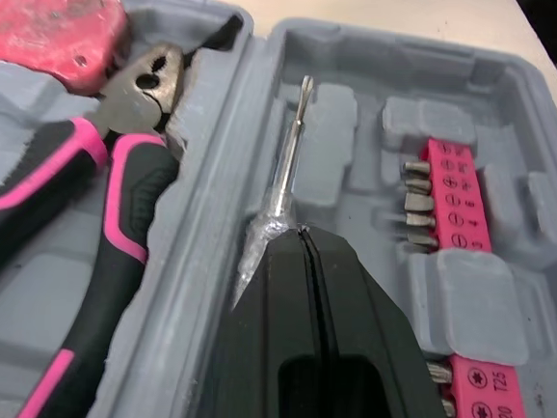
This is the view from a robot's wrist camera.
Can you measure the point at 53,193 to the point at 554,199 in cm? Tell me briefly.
Close to 15.9 cm.
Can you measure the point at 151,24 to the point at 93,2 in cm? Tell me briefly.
Close to 2.6 cm.
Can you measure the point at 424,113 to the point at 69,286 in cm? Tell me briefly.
Close to 13.2 cm.
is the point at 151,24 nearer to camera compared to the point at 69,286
no
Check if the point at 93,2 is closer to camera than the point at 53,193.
no
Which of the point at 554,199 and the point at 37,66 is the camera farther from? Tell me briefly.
The point at 37,66 is further.
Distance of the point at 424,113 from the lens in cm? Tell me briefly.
14.1 cm.
